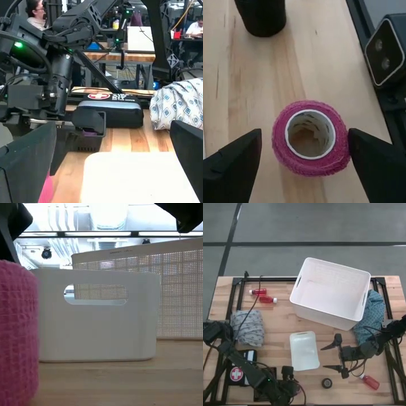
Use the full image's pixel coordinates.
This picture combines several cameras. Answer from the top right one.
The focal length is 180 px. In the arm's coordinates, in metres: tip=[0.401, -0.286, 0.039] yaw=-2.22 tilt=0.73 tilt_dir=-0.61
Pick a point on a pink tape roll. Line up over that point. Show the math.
Pink tape roll: at (311, 137)
Spot straight below the gripper: (303, 147)
Offset right in the picture ≈ 0.007 m
Offset up in the picture ≈ 0.009 m
Picture right, in the arm's axes = (cos(yaw), sin(yaw)) = (cos(-2.22), sin(-2.22)) = (-0.605, -0.797)
Picture up, in the arm's axes = (-sin(yaw), cos(yaw)) = (0.797, -0.605)
Move = offset right × picture right + offset up × picture up = 0.007 × (-0.605, -0.797) + 0.009 × (0.797, -0.605) = (0.003, -0.011) m
Goal = tip + move = (0.401, -0.286) + (0.003, -0.011) = (0.404, -0.297) m
Length of the move = √(0.003² + (-0.011)²) = 0.011 m
Lined up before moving (within 0.02 m)? 0.011 < 0.02, so yes
